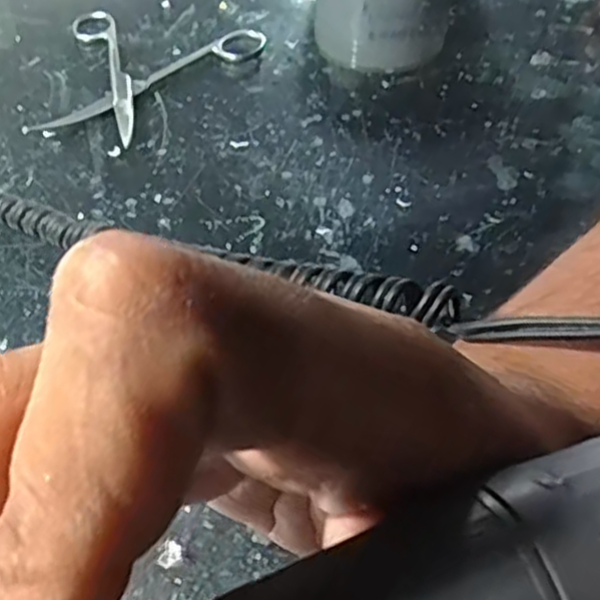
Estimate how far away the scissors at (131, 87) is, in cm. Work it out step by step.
Opposite edges: (25, 131), (266, 38)
Physical size across the view ≈ 13.7 cm
Size in pixels = sqrt((266 - 25)^2 + (131 - 38)^2) = 258 px
Focal length ≈ 720 px
Depth = focal length * physical size / size in pixels = 720 * 13.7 / 258 = 38.2 cm
